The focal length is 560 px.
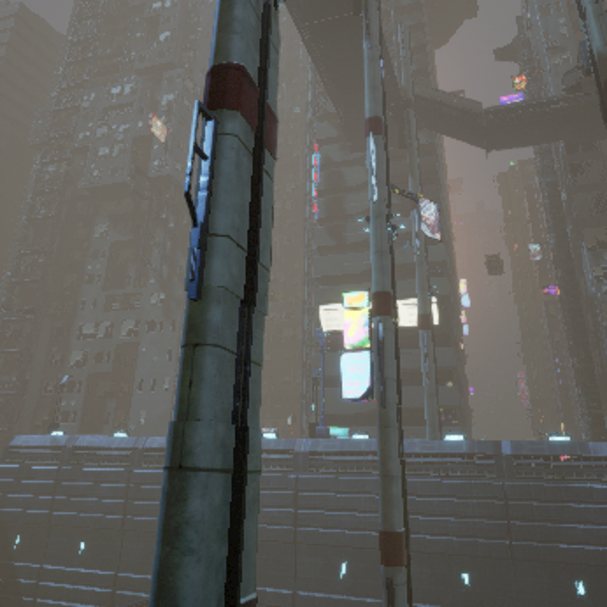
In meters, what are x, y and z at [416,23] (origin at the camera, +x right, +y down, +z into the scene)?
(12.10, -30.15, 56.39)

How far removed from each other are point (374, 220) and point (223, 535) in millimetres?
18708

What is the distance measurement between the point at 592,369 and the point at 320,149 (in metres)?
31.0

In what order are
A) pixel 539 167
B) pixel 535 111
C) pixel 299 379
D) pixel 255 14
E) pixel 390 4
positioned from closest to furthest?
pixel 255 14 < pixel 535 111 < pixel 539 167 < pixel 390 4 < pixel 299 379

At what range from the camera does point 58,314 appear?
65509mm

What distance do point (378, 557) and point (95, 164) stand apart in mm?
52360

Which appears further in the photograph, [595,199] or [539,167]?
[539,167]

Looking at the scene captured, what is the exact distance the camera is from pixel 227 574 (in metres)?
8.85

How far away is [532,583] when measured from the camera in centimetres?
3179

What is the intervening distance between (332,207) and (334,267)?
20.1ft

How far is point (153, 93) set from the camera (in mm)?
68991

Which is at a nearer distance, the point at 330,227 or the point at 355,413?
the point at 355,413

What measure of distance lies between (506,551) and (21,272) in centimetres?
5784

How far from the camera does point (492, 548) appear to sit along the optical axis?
32.5 m

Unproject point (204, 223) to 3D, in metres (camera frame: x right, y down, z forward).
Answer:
(-1.67, -1.39, 9.22)

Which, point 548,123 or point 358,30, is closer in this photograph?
point 358,30

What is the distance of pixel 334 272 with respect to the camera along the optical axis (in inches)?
2049

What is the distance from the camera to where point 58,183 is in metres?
66.6

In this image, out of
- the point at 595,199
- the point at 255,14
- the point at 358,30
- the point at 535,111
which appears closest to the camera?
the point at 255,14

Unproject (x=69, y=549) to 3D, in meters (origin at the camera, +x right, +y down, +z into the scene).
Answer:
(-15.83, 16.04, 40.52)

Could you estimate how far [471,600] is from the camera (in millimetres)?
32477

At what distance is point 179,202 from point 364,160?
2206 cm

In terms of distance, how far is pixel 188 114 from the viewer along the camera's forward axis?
215ft
